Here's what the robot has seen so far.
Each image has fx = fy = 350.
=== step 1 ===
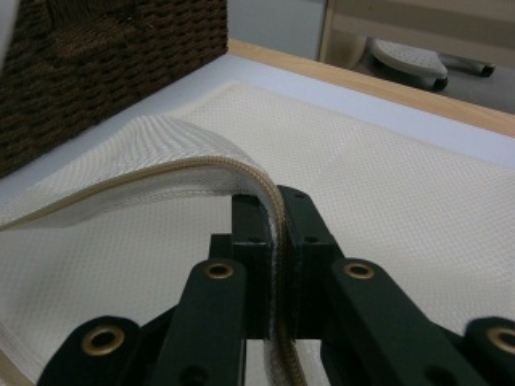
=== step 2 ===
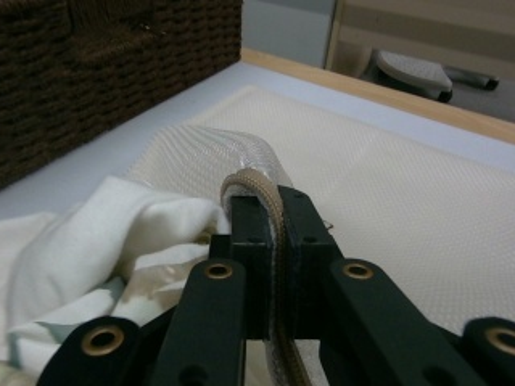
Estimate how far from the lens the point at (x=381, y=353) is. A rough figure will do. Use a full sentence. Seen from the camera, the point at (x=381, y=353) lies at a depth of 52 millimetres.
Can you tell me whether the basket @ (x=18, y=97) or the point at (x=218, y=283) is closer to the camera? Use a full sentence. For the basket @ (x=18, y=97) versus the point at (x=218, y=283), closer to the camera is the point at (x=218, y=283).
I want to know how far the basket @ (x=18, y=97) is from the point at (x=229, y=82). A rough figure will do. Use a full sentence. The basket @ (x=18, y=97) and the point at (x=229, y=82) are 220 millimetres apart.
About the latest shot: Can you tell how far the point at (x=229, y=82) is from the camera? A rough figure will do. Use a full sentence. The distance between the lens and the point at (x=229, y=82) is 398 millimetres.
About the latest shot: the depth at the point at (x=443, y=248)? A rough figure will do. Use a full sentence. The photo places the point at (x=443, y=248) at a depth of 227 millimetres.
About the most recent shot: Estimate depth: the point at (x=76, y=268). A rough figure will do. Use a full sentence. The point at (x=76, y=268) is at a depth of 143 millimetres.
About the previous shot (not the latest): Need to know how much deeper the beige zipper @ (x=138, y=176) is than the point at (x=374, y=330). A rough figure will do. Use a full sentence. The offset in depth of the beige zipper @ (x=138, y=176) relative to the point at (x=374, y=330) is 95 millimetres.
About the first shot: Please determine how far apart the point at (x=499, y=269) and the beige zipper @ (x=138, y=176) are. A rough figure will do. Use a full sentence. The point at (x=499, y=269) and the beige zipper @ (x=138, y=176) sit about 212 millimetres from each other.
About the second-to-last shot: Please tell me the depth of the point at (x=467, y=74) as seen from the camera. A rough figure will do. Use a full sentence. The range from the camera to the point at (x=467, y=74) is 1712 millimetres.
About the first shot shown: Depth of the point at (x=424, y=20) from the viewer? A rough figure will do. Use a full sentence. The distance between the lens and the point at (x=424, y=20) is 1226 millimetres.
